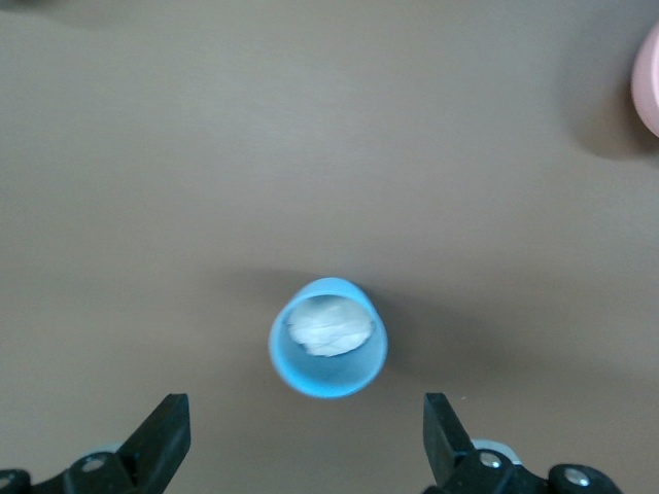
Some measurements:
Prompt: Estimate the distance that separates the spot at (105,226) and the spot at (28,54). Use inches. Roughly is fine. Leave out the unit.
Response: 6

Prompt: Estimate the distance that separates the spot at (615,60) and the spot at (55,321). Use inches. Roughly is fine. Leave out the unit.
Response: 22

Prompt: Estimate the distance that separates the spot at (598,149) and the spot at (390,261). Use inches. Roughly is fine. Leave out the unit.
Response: 8

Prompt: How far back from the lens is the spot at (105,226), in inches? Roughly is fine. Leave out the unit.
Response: 15

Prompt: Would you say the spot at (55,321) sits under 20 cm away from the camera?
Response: no

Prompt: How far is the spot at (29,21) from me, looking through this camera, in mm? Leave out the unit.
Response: 347

